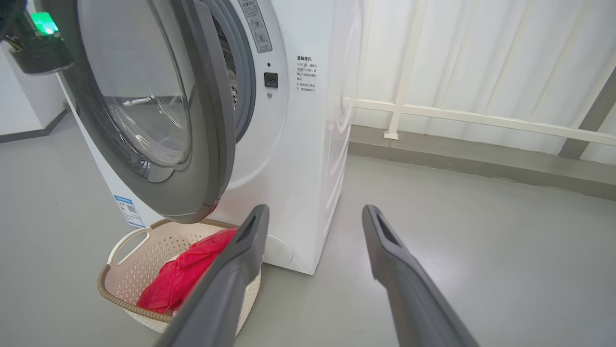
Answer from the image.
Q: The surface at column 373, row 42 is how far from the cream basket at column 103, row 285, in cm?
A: 120.7
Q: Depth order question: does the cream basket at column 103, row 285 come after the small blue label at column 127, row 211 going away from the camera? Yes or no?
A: No
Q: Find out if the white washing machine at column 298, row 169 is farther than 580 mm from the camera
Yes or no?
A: No
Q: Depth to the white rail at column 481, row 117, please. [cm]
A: 101.0
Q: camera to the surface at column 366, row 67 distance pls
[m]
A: 1.098
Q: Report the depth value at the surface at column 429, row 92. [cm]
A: 109.0
